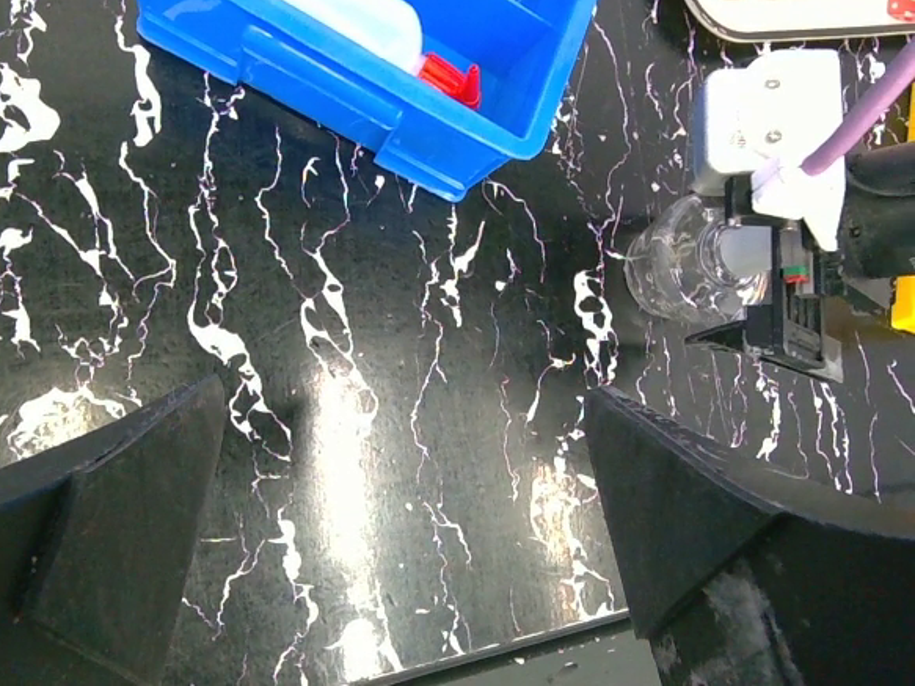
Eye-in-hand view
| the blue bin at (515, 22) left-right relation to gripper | Right. |
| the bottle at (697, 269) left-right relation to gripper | Right. |
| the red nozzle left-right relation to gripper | Right. |
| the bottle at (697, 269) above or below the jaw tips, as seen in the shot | Above. |
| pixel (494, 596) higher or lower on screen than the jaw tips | Lower. |
